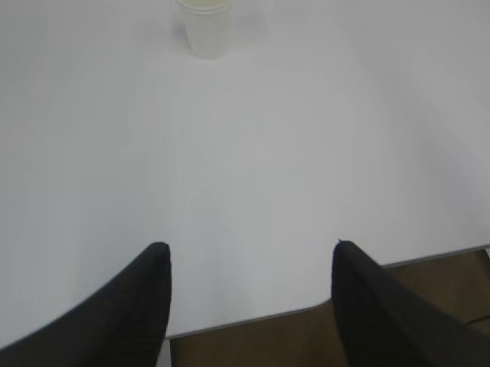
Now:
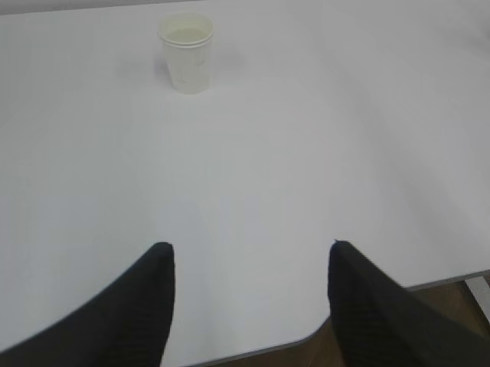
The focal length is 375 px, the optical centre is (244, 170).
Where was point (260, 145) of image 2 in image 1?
[278, 116]
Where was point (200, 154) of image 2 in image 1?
[218, 125]
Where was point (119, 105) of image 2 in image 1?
[138, 71]
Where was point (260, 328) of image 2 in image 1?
[273, 296]
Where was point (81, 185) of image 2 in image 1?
[103, 154]
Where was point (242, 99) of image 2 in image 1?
[261, 66]
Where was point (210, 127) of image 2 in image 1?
[228, 96]
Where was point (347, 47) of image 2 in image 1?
out of view
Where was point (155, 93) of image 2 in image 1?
[173, 59]
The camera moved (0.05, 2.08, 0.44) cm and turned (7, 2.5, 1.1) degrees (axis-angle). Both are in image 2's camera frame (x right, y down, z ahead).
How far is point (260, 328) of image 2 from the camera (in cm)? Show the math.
Same point in image 1: (273, 296)
Lens distortion: small
With the camera's turn undone = (273, 296) rotated by (-7, -2.5, -1.1) degrees = (261, 349)
Shift in y = 349 - 328 = 21 px
Pixels from centre = 349 - 170 = 179 px
Depth = (focal length * move down - pixels from centre * move ahead) / shift = (375 * 2.08 - 179 * 0.44) / 21 = (780 - 78.76) / 21 = 701.24 / 21 = 33.4 cm
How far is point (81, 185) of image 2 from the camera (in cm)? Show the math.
Same point in image 1: (103, 154)
Lens distortion: small
With the camera's turn undone = (103, 154) rotated by (-7, -2.5, -1.1) degrees = (84, 203)
Shift in y = 203 - 185 = 18 px
Pixels from centre = 203 - 170 = 33 px
Depth = (focal length * move down - pixels from centre * move ahead) / shift = (375 * 2.08 - 33 * 0.44) / 18 = (780 - 14.52) / 18 = 765.48 / 18 = 42.5 cm
